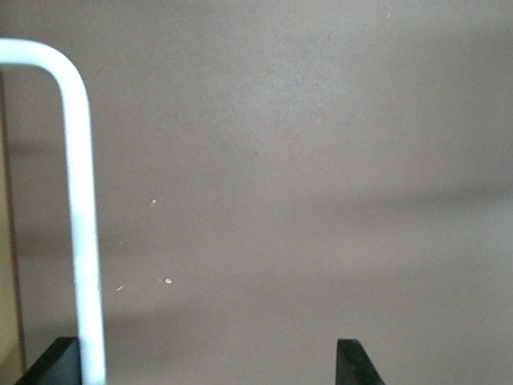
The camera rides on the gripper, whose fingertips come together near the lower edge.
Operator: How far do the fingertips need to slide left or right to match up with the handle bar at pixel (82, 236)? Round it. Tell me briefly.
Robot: Probably 4 cm left.
